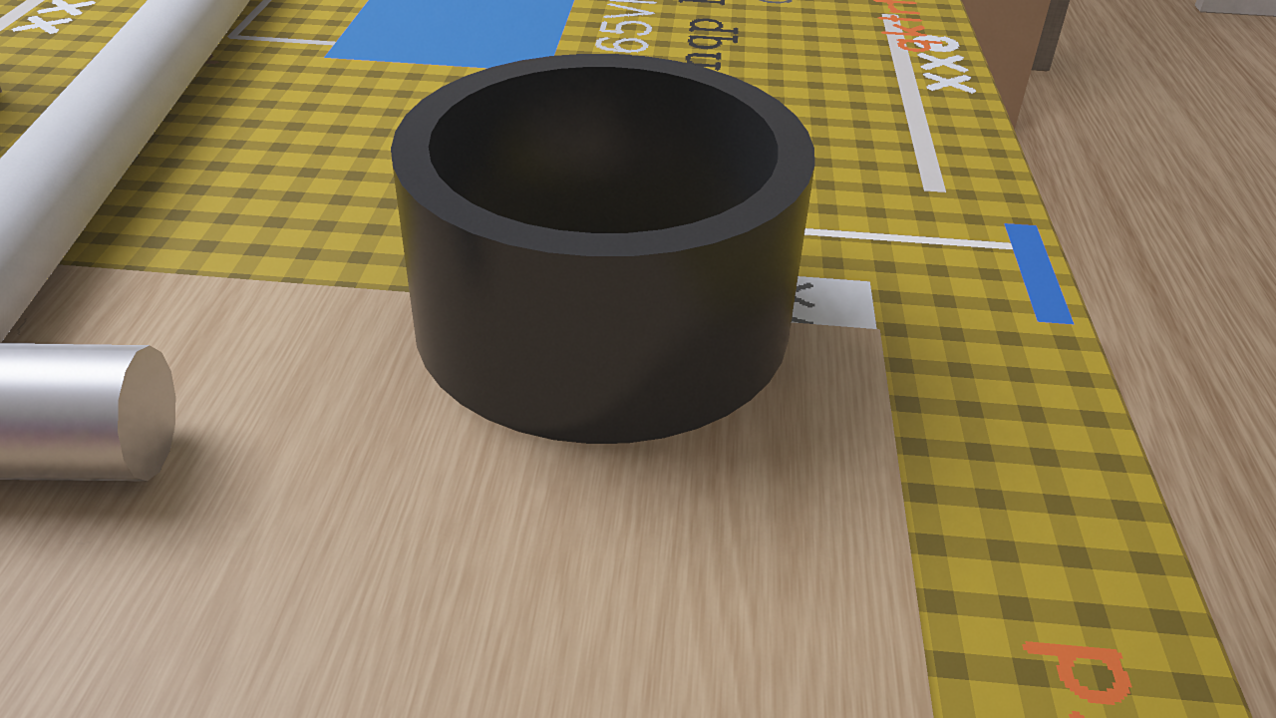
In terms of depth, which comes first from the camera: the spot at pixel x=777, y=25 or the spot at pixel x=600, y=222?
The spot at pixel x=600, y=222.
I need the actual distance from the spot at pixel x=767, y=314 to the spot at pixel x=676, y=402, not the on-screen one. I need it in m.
0.027 m.
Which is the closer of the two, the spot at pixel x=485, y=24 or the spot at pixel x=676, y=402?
The spot at pixel x=676, y=402.
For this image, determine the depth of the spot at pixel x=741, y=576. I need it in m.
0.199 m.
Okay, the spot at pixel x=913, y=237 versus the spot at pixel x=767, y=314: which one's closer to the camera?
The spot at pixel x=767, y=314.
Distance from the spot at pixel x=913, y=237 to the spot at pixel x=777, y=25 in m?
0.153 m.
